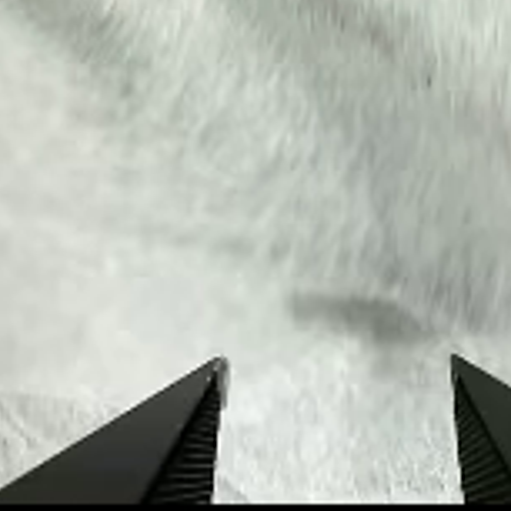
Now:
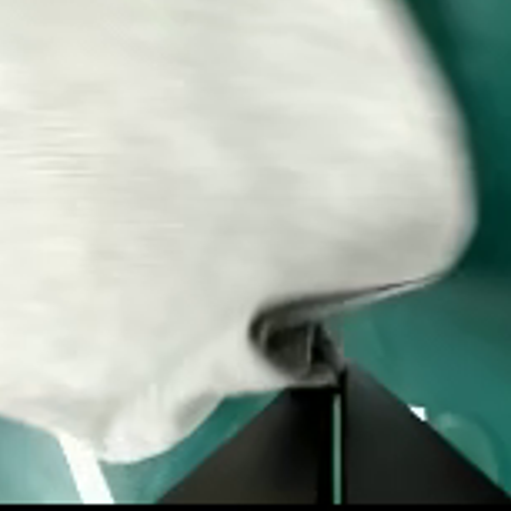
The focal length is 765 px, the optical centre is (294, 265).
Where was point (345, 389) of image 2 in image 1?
on the gripper
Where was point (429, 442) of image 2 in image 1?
on the gripper
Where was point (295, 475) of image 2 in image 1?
on the gripper
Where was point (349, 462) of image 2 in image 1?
on the gripper
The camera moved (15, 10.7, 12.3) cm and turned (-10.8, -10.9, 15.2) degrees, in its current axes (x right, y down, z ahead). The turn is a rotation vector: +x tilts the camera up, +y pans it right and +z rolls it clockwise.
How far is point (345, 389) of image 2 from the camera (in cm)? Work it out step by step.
Match in image 1: it moves with the camera, so can't triangulate
Estimated depth: about 14.9 cm
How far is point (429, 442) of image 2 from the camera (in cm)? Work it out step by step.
Match in image 1: it moves with the camera, so can't triangulate
Estimated depth: about 12.6 cm
